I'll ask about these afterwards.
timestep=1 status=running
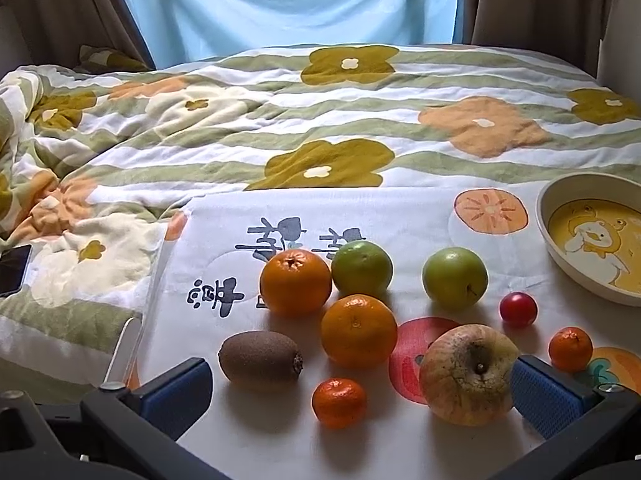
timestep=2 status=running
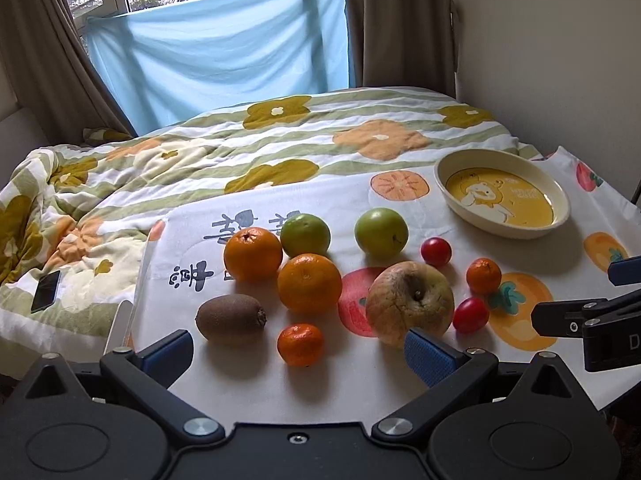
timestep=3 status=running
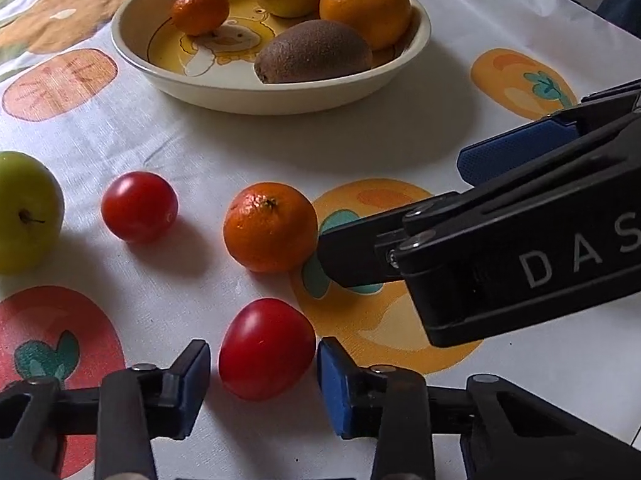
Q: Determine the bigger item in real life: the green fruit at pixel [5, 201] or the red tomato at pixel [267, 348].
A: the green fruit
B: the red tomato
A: A
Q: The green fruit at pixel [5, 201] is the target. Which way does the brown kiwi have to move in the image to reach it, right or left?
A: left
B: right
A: A
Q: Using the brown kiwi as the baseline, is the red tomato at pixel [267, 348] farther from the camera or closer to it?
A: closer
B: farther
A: A
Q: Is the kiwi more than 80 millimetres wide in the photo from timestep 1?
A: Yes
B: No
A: B
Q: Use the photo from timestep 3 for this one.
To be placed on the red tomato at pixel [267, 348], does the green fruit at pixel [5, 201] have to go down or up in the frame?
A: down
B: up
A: A
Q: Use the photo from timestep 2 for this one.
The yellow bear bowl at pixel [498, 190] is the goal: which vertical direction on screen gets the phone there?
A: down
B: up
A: B
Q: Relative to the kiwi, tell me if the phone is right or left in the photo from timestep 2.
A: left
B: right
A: A
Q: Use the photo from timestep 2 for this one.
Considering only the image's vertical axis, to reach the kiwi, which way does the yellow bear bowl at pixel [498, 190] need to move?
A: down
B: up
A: A
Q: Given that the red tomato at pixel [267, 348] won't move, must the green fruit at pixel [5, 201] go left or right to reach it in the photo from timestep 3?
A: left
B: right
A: B
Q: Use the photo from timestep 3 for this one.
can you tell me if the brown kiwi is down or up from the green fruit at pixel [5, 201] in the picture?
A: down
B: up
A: B
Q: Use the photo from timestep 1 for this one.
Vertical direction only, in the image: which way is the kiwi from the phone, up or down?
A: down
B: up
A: A
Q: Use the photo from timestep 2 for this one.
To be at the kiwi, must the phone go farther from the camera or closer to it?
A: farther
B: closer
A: B
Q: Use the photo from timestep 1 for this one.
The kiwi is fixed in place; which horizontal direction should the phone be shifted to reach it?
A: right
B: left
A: A
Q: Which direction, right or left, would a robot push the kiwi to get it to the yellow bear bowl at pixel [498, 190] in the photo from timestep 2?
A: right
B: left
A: A
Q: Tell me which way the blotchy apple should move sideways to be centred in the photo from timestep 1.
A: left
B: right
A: A
